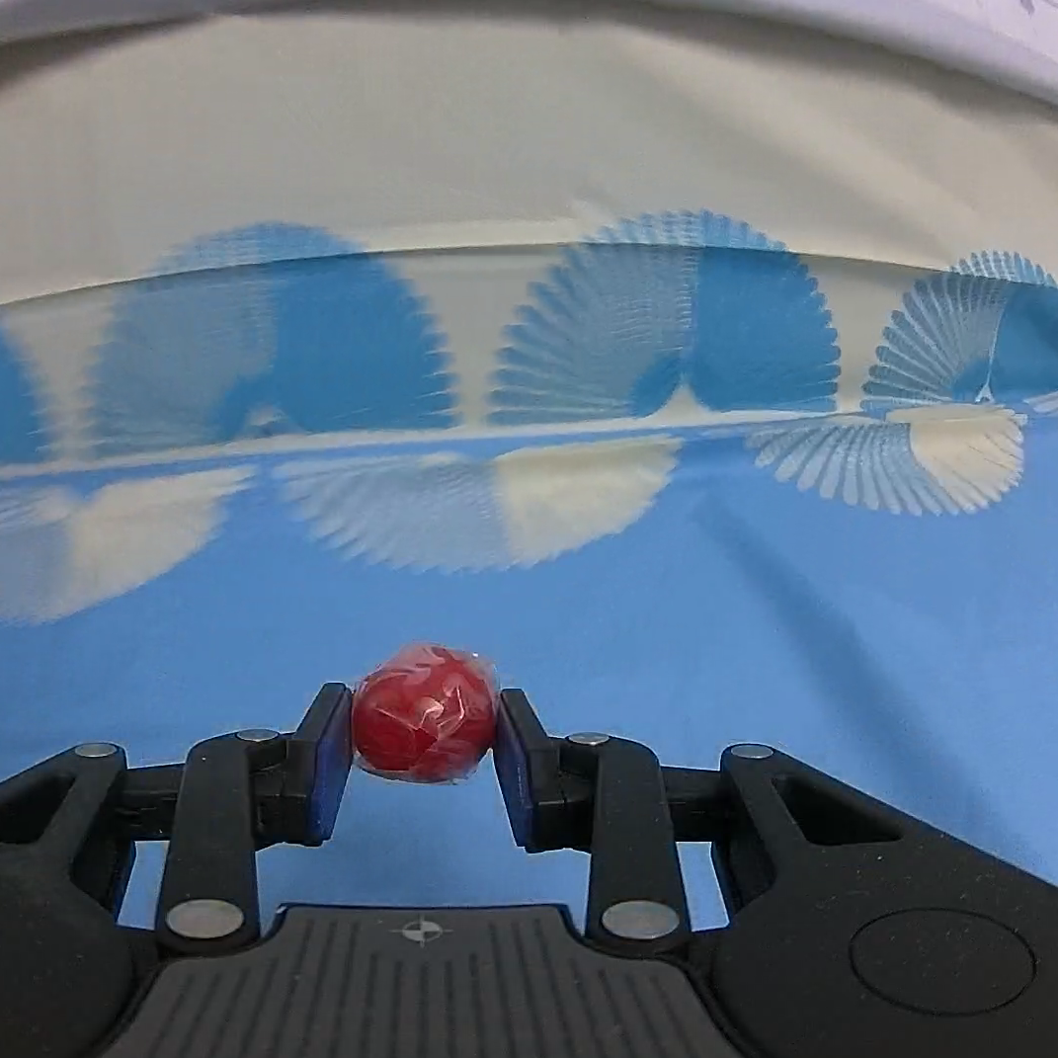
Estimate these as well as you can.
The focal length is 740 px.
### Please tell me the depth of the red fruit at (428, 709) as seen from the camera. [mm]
It's roughly 128 millimeters from the lens.

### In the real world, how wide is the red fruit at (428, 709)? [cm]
Roughly 2.6 centimeters.

